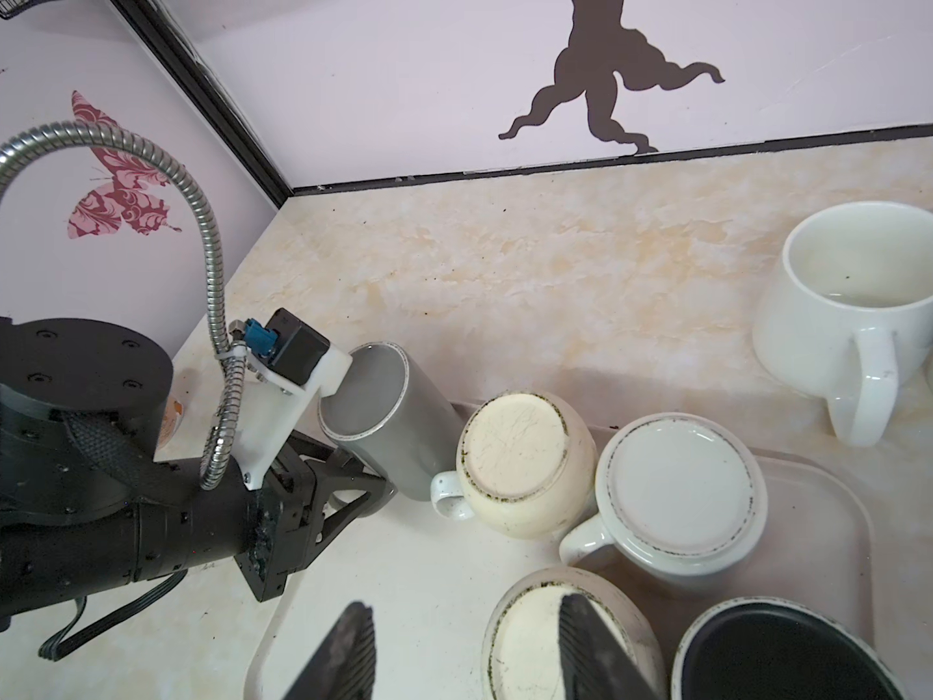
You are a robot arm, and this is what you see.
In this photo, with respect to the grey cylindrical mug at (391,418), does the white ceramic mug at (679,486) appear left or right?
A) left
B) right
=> B
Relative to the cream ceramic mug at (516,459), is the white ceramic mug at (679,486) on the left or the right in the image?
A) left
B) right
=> B
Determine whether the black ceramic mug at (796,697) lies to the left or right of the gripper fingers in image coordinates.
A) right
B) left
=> A
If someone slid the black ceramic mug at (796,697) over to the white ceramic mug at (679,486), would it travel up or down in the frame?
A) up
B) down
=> A
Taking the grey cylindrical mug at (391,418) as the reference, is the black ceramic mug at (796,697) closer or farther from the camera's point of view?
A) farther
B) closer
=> B
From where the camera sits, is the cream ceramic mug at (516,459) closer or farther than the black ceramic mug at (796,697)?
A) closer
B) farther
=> B
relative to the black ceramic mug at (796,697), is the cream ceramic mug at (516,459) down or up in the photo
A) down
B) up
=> B
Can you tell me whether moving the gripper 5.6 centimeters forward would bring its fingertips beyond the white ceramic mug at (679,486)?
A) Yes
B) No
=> B
